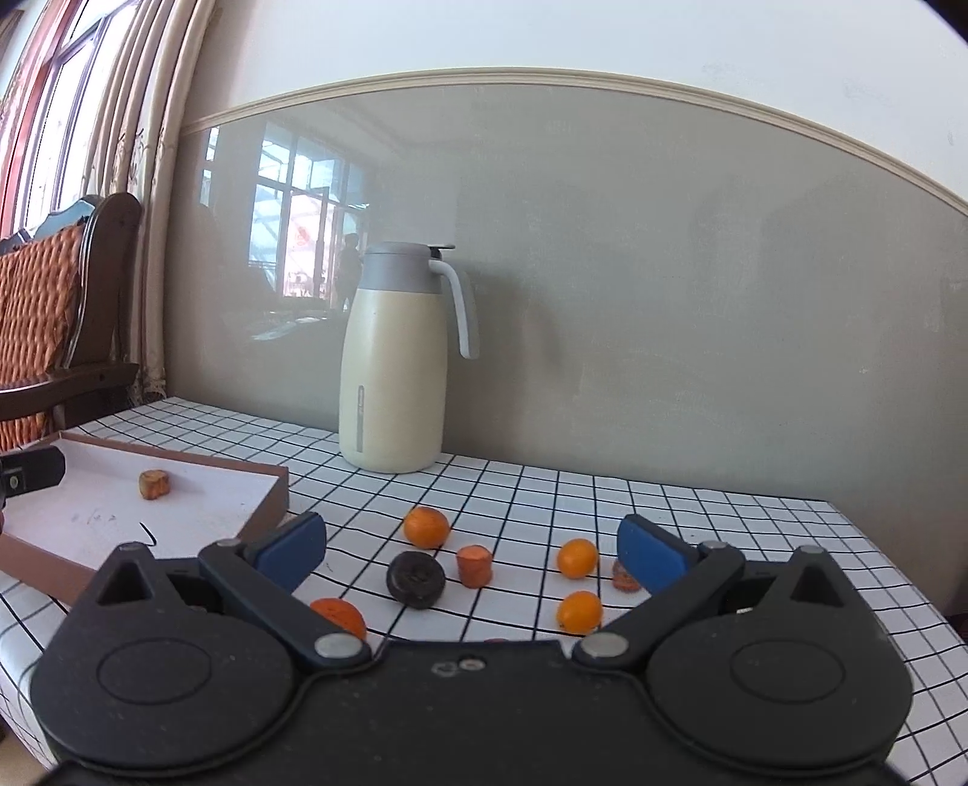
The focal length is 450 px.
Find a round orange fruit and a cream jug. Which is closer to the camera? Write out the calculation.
Round orange fruit: pixel (426, 527), depth: about 37.4 cm
Cream jug: pixel (392, 362), depth: about 50.2 cm
Comparison: 37.4 < 50.2
Closer: round orange fruit
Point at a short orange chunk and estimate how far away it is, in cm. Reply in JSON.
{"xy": [473, 565], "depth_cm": 33.3}
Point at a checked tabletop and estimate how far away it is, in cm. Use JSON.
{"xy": [726, 520], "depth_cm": 47.0}
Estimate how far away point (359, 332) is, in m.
0.510
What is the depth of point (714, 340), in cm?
53.7
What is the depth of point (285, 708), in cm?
4.3
